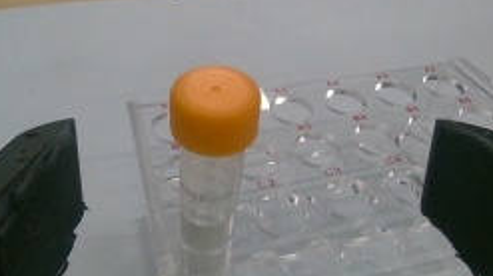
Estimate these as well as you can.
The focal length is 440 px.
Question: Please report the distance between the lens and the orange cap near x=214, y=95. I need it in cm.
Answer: 9.7 cm

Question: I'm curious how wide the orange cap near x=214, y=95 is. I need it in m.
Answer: 0.019 m

